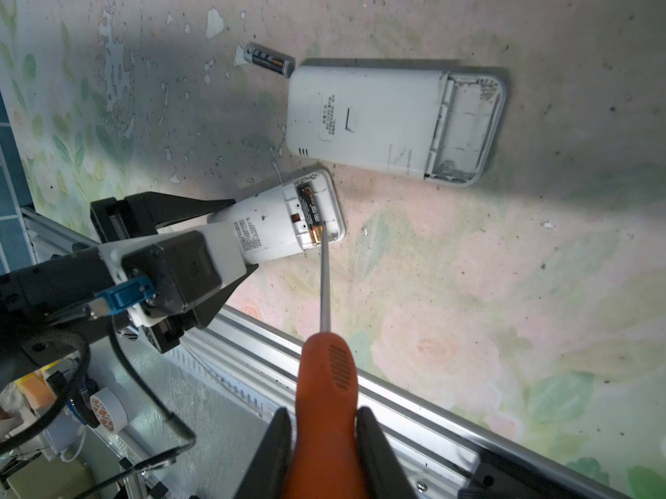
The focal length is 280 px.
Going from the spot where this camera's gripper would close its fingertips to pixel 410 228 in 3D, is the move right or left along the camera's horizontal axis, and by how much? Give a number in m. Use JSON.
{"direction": "right", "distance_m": 0.060}

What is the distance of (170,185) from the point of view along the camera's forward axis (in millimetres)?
306

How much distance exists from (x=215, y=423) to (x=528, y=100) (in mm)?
482

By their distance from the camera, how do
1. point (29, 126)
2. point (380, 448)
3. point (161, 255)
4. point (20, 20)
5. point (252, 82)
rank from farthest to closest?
point (29, 126)
point (20, 20)
point (252, 82)
point (161, 255)
point (380, 448)

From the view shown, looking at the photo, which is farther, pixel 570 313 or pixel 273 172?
pixel 273 172

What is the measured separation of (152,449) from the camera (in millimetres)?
546

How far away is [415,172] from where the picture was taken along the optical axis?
178 mm

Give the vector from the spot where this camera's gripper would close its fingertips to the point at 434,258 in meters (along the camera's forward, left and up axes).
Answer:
(0.109, -0.076, 0.048)

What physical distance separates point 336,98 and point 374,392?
9.01 inches

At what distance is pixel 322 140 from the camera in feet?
0.65

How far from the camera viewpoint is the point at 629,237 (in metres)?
0.15

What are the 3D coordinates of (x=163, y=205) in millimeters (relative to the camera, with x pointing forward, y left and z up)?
(193, 119, 28)

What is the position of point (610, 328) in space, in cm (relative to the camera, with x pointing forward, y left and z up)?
(16.7, -15.8, -4.3)

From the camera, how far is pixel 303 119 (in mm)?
201

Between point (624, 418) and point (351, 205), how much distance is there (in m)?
0.21

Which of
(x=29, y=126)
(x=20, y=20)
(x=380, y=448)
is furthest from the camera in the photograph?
(x=29, y=126)

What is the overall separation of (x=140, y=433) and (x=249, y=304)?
50.3 cm

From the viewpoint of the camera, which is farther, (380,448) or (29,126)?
(29,126)

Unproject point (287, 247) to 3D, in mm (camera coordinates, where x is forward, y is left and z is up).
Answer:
(234, 38, 1)

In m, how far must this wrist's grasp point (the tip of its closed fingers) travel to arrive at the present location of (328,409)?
0.02

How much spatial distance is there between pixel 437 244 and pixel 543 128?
3.17 inches

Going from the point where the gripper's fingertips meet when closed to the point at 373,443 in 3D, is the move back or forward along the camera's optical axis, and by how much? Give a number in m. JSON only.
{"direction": "back", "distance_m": 0.019}

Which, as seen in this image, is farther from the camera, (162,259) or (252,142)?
(252,142)

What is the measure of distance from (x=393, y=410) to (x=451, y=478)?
0.230 ft

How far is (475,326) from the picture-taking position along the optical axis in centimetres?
20.1

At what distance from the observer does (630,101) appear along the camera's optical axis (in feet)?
0.47

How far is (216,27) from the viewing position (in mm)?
230
